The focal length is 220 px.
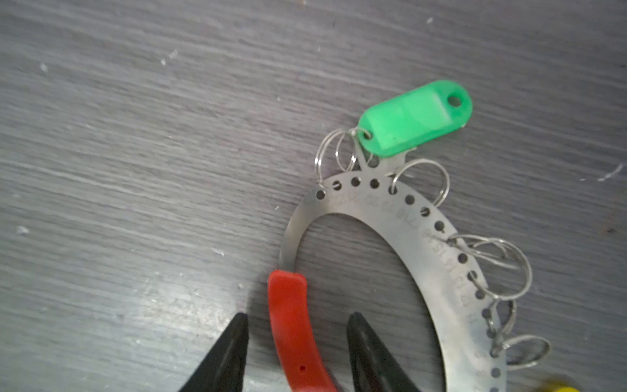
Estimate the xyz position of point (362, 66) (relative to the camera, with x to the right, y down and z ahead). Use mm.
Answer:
(29, -55, 98)

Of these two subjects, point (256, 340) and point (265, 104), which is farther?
point (265, 104)

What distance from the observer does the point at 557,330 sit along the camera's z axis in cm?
9.9

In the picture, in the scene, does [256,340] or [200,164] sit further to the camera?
[200,164]

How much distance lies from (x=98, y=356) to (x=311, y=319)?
102mm

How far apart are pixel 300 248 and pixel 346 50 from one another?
8.6cm

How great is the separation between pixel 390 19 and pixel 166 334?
0.169 meters

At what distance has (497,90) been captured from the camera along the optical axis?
0.321ft

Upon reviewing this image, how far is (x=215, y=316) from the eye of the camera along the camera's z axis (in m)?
0.102

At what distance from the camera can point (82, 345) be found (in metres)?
0.103

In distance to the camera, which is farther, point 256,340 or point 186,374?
point 186,374

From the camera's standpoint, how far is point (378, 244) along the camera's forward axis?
0.327ft

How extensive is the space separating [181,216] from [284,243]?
0.160 ft

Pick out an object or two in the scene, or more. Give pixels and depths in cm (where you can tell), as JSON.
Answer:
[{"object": "green key", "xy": [413, 115], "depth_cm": 9.1}, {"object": "keyring", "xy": [373, 200]}]

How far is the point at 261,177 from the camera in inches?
3.94

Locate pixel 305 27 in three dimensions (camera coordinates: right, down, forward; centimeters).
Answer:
(0.3, -7.2, 9.8)

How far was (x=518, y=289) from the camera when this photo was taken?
0.099 metres

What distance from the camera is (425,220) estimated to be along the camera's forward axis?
3.72 inches
